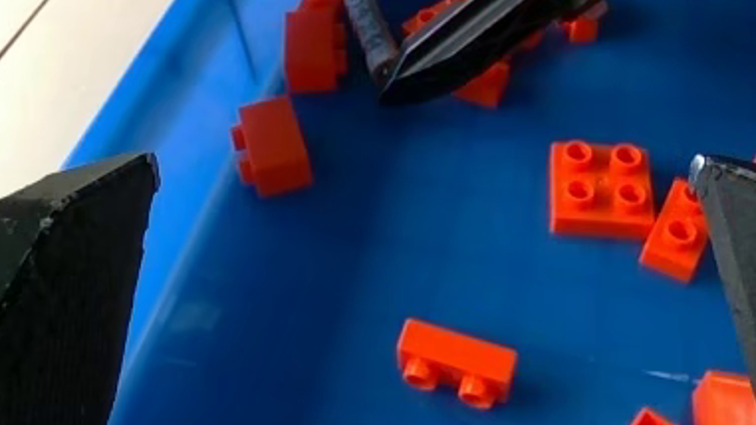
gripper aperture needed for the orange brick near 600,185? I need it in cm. I'd say 2.9 centimeters.
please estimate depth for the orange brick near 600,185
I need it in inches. I'd say 9.4 inches.
